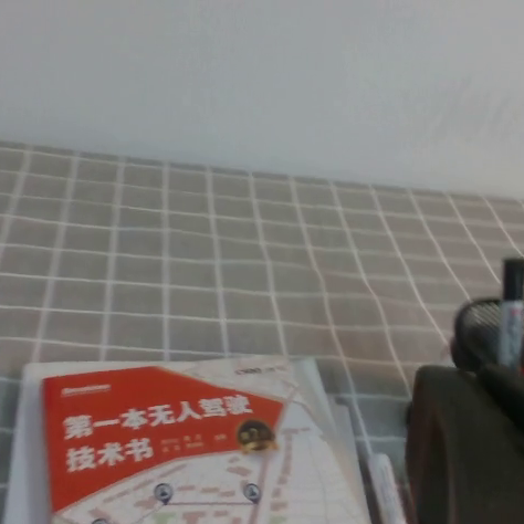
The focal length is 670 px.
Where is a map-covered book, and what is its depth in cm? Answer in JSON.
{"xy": [216, 444], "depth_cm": 41.2}
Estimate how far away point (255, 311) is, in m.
0.57
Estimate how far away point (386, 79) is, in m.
0.70
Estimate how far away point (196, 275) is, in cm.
59.2
